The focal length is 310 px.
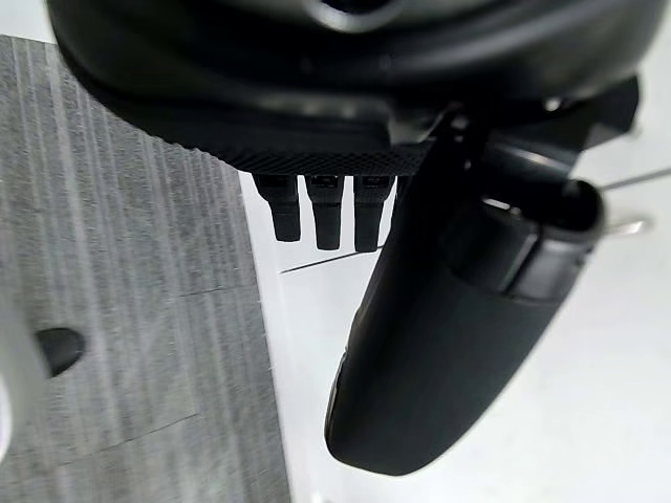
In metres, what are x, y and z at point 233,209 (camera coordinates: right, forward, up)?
(-0.238, 0.634, 0.116)

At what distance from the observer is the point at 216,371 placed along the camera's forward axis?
0.58 meters

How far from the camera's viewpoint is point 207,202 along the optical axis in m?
0.60

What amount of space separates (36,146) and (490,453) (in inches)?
28.45

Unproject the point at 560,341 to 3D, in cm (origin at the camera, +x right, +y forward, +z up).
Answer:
(16.3, 24.2, -5.8)

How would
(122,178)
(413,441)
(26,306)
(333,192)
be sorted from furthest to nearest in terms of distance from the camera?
(122,178)
(26,306)
(333,192)
(413,441)

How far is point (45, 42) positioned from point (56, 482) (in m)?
0.67

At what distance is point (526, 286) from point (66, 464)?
0.65 metres

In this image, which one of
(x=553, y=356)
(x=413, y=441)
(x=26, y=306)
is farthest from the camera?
(x=26, y=306)

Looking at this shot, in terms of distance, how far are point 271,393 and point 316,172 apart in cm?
64.5

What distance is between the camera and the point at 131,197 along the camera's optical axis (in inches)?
20.82

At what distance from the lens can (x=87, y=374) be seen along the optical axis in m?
0.47

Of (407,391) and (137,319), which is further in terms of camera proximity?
(137,319)

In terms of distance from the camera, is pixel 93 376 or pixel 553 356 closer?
pixel 553 356

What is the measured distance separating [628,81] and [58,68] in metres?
0.73

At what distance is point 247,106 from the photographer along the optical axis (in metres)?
0.05

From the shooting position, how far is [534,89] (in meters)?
0.04

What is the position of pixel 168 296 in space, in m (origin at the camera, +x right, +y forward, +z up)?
(-0.319, 0.547, -0.053)

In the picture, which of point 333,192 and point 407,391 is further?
point 333,192

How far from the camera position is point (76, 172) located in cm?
48.7

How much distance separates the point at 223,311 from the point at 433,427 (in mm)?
602

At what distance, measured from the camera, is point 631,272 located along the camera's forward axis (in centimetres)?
20.5

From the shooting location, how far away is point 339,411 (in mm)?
68
